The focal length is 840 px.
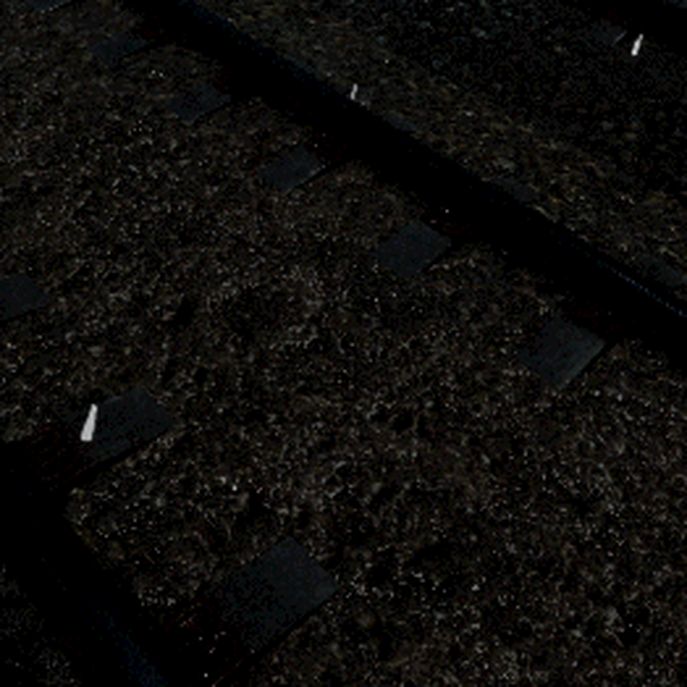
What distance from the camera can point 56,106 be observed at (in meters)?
4.45

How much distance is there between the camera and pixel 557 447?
9.47ft

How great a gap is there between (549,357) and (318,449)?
923 millimetres

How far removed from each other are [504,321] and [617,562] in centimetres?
106

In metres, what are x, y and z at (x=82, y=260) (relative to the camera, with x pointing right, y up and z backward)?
(-1.02, 0.36, -3.61)

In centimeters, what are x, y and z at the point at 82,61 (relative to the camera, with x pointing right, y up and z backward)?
(-141, 159, -478)

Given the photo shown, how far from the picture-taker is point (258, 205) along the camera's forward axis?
3.85 metres

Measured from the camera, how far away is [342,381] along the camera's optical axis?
10.2 ft

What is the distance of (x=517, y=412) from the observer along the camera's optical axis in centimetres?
299

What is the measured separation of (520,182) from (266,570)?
2262 millimetres

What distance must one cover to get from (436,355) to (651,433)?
0.83 metres

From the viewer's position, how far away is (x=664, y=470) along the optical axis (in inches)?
110

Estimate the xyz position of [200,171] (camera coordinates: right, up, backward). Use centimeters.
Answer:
(-65, 83, -405)

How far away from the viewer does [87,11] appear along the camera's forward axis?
5.21m

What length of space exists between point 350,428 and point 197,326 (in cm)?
76

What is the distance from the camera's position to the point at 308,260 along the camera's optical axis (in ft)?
11.8

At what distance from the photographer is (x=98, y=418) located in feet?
9.83
